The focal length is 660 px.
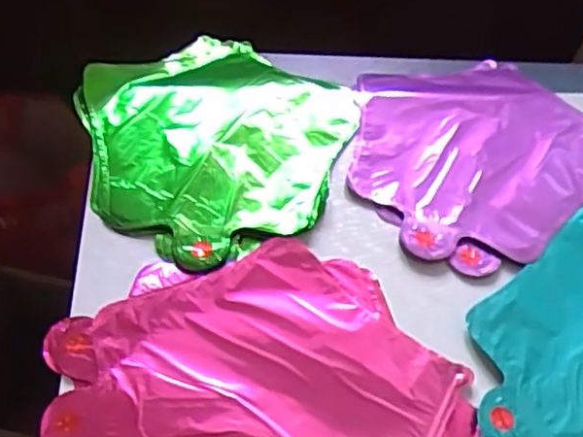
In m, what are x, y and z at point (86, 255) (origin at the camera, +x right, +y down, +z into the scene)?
(-0.157, 0.029, 0.499)

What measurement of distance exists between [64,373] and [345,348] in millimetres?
195

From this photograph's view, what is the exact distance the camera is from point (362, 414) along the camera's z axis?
44.1 centimetres

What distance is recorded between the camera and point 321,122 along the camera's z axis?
1.964 feet

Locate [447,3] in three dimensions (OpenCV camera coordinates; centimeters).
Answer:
(26.6, -36.9, 114.9)

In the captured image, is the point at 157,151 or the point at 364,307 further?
the point at 157,151

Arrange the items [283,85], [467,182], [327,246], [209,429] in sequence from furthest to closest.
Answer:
[283,85] → [467,182] → [327,246] → [209,429]

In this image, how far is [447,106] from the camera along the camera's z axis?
63.3 cm

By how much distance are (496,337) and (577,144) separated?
9.11 inches

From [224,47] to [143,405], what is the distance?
0.388m

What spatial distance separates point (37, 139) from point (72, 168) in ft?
0.311

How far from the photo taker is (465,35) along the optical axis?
120.6cm

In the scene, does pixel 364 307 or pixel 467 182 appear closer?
pixel 364 307

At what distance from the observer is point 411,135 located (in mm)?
600

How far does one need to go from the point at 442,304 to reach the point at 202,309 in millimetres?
179

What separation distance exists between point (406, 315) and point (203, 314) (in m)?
0.150

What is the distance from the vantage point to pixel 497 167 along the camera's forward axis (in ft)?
1.926

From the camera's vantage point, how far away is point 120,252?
501 millimetres

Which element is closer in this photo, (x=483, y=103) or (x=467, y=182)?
(x=467, y=182)

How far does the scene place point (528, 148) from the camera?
0.608 meters

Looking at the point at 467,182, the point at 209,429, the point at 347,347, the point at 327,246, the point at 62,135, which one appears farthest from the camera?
the point at 62,135

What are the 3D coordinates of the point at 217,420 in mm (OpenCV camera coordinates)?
(-48, 131, 425)

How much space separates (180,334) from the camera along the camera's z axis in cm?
46.0
